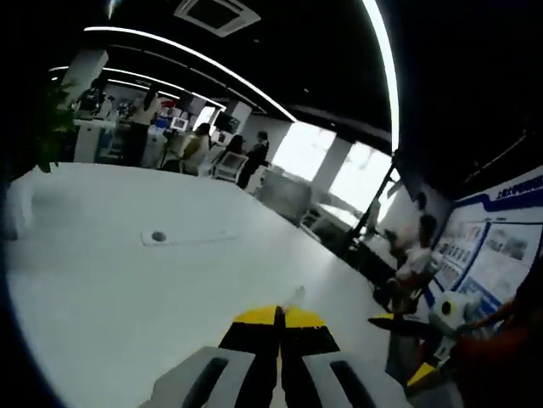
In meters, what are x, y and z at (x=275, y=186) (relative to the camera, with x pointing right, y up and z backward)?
(-0.047, 0.296, -1.560)

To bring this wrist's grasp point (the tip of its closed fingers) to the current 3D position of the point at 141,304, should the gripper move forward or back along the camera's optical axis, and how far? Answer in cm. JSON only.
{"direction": "forward", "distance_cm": 7.2}

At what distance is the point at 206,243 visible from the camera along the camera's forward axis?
1.465ft

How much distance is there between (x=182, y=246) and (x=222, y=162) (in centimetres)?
257.3

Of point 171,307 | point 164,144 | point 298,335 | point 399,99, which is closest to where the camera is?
point 298,335

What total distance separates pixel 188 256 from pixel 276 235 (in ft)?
1.331

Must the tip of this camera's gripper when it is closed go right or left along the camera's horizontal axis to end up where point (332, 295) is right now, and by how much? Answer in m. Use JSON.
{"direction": "right", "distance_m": 0.156}

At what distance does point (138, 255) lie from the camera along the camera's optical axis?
27.7 centimetres

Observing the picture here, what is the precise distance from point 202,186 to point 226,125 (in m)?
2.861

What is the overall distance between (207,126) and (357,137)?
3.750 meters

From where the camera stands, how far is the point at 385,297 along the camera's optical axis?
0.557 m

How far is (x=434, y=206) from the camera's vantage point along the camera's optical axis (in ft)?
10.015

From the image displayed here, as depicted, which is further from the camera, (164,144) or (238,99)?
(238,99)

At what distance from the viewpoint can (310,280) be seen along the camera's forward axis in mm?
519

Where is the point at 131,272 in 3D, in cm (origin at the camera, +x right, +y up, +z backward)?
(-27.1, -9.5, -23.3)

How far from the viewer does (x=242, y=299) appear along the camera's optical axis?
33.4cm

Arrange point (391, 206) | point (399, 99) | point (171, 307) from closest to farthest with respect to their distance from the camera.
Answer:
point (171, 307) → point (399, 99) → point (391, 206)

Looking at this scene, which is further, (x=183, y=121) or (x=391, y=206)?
(x=391, y=206)

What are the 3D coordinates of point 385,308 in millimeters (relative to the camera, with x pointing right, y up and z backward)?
(394, -328, -532)

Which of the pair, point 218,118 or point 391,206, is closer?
point 218,118

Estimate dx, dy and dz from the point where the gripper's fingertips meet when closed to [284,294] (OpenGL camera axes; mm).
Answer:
(12, -128, -285)

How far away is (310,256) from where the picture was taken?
2.255ft

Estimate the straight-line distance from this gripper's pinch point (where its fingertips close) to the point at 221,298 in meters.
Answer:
0.239

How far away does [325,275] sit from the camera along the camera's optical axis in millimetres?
588

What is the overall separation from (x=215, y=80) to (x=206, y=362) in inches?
220.61

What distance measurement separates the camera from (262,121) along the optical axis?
541.5 cm

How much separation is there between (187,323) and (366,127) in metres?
4.395
